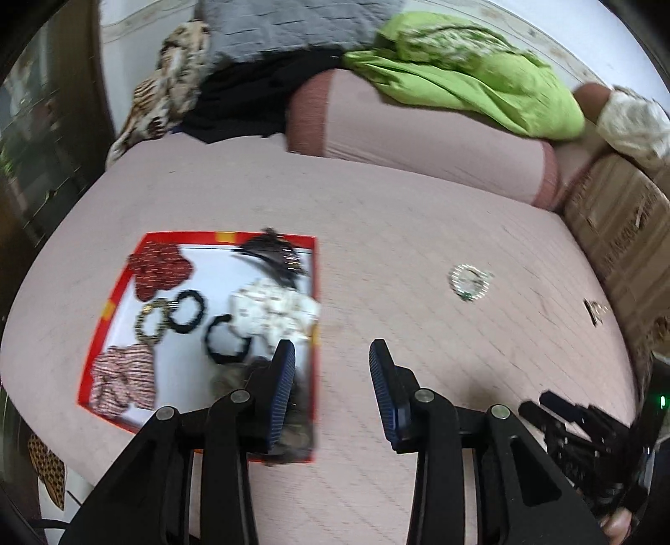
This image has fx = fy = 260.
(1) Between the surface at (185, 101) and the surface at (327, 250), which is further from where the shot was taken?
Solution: The surface at (185, 101) lies farther out.
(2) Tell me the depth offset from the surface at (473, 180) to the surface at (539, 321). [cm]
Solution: That's about -24.9cm.
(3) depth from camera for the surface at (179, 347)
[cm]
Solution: Roughly 23.9cm.
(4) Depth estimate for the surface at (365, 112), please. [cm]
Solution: It's 50.2cm away.
